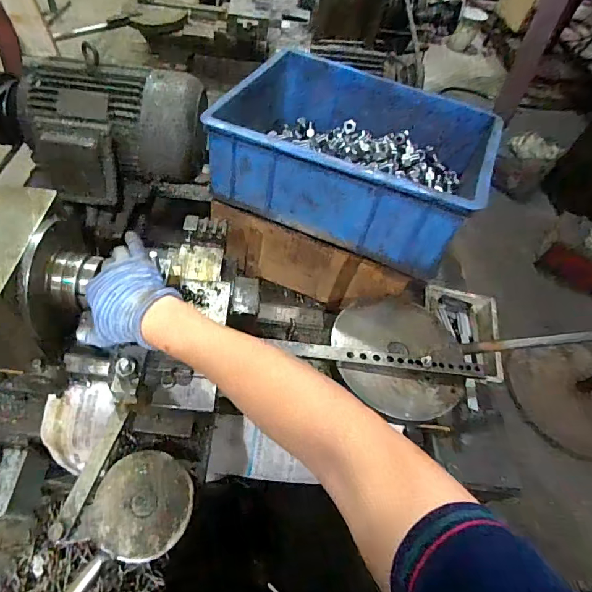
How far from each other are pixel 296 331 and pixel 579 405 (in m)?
1.450

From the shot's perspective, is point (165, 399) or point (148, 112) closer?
point (165, 399)

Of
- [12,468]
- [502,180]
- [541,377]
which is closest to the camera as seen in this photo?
[12,468]

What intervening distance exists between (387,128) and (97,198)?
0.533 meters

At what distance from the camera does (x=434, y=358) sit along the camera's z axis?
1.960 ft

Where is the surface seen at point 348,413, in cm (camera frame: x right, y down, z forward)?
(3.6, 8.2, 29.6)

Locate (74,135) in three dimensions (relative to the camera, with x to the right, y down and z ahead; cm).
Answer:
(-34.6, -25.2, 59.0)

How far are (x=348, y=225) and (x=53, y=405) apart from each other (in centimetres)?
52.5

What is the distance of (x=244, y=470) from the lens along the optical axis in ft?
1.993

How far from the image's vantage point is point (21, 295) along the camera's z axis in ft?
1.328

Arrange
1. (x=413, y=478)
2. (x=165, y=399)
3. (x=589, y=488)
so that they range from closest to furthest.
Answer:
(x=413, y=478) < (x=165, y=399) < (x=589, y=488)

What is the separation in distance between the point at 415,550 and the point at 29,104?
778 millimetres

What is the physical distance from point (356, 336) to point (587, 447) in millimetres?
1461

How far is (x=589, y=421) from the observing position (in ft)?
5.257

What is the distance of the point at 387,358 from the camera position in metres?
0.575

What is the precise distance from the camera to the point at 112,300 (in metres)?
0.397

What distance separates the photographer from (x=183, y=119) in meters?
0.646

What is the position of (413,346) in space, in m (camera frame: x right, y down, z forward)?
(0.164, 0.071, 0.606)

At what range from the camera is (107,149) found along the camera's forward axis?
0.612 meters

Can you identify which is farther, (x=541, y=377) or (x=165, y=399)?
(x=541, y=377)

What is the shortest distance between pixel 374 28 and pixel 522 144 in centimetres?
147.5

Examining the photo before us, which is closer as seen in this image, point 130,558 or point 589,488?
point 130,558

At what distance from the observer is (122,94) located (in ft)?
2.060
